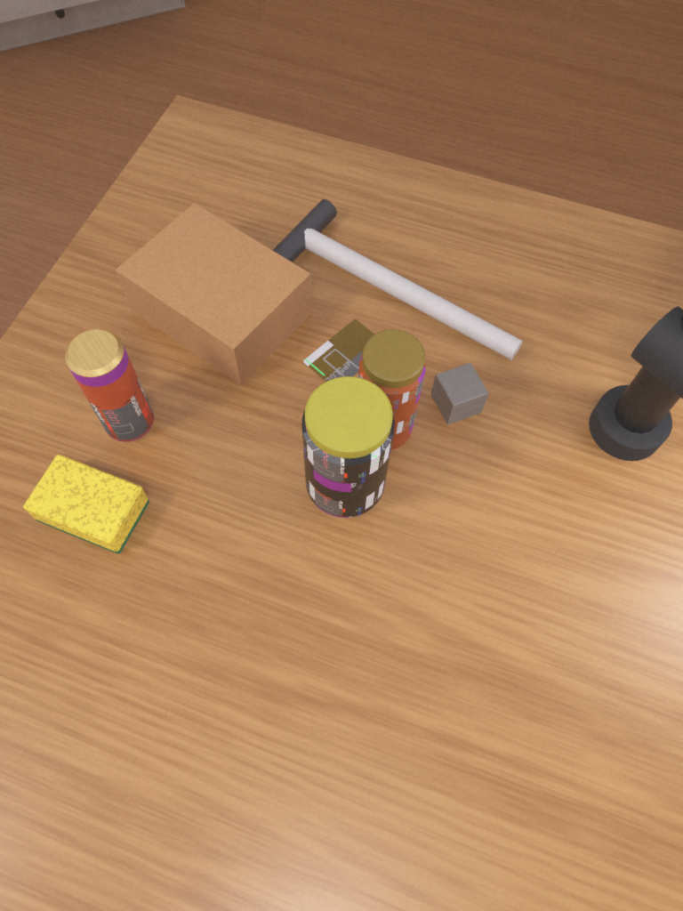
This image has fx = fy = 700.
Q1. Tell me how far into the scene the hammer @ (389, 280) sits, measured from the camera. Use centimetres. Reply in plain English.
A1. In this image, the depth of the hammer @ (389, 280) is roughly 82.5 cm.

Q2. Tell me how far into the scene the spot at (115, 540) sits, measured from the camera. Use centimetres. Reply in plain English.
A2. In this image, the depth of the spot at (115, 540) is roughly 67.1 cm.

Q3. Tell me how far into the scene the jar @ (396, 375) sits, measured from the camera. Use centimetres. Reply in plain English.
A3. In this image, the depth of the jar @ (396, 375) is roughly 62.9 cm.

Q4. Tell me how far into the scene the can @ (110, 383) sits, measured from the camera. Use centimetres. Reply in plain English.
A4. In this image, the depth of the can @ (110, 383) is roughly 65.1 cm.

Q5. Tell me how far into the scene the spot at (134, 463) sits, measured from the camera. Use centimetres. Reply in plain English.
A5. In this image, the depth of the spot at (134, 463) is roughly 73.9 cm.

